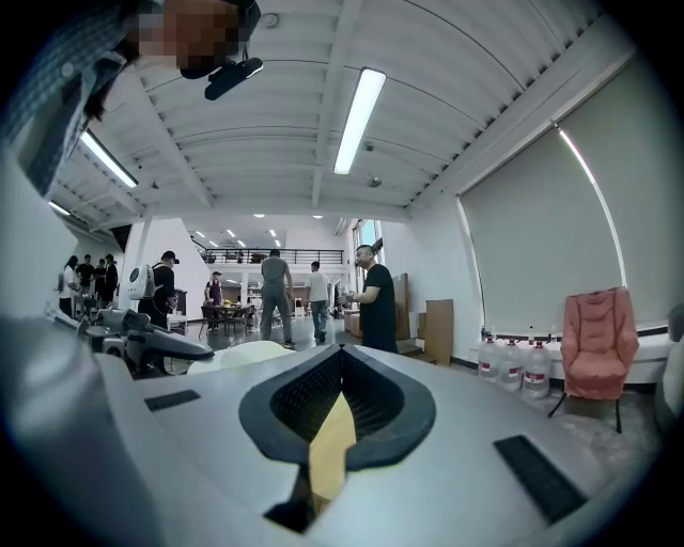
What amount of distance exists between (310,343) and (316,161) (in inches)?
104.26

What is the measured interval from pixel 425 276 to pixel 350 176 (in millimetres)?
1866

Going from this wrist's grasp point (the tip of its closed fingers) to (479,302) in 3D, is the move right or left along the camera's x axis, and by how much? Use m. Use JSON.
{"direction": "right", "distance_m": 1.619}

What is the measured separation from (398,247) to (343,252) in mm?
2250

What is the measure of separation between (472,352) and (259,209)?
11.376 feet

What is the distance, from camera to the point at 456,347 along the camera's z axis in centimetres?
170.6

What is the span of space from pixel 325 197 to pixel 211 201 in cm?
183.7

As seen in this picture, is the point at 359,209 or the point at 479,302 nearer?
the point at 479,302

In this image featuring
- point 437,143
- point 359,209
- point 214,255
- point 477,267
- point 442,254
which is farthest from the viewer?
point 214,255

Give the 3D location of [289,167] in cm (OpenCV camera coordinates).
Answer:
(-64.4, -121.8, 168.9)

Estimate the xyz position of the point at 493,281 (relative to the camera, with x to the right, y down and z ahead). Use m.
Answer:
(1.683, 0.140, 1.422)

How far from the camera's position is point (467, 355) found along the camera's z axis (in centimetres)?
153.0

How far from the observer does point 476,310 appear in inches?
60.40

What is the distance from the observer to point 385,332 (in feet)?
3.961

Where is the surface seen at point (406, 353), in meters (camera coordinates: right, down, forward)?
(0.918, 1.216, 2.091)

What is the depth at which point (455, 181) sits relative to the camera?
1.722 metres

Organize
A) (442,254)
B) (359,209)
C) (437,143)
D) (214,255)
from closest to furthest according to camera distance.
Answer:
1. (437,143)
2. (442,254)
3. (359,209)
4. (214,255)

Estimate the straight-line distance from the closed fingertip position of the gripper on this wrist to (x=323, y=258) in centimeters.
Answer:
487.8

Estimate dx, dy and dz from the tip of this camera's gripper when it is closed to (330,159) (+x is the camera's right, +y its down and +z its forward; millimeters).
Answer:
(-137, -1337, 1573)

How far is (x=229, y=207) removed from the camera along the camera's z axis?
2130 millimetres

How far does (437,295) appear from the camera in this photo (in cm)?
213.2

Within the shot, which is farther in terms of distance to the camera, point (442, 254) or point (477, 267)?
point (442, 254)

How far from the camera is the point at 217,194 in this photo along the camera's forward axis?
6.579 feet

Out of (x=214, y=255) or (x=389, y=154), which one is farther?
(x=214, y=255)

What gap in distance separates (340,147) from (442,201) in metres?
1.630

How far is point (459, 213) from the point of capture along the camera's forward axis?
178.7 cm

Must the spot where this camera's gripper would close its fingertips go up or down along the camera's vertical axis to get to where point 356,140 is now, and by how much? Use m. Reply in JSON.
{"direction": "up", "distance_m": 1.160}
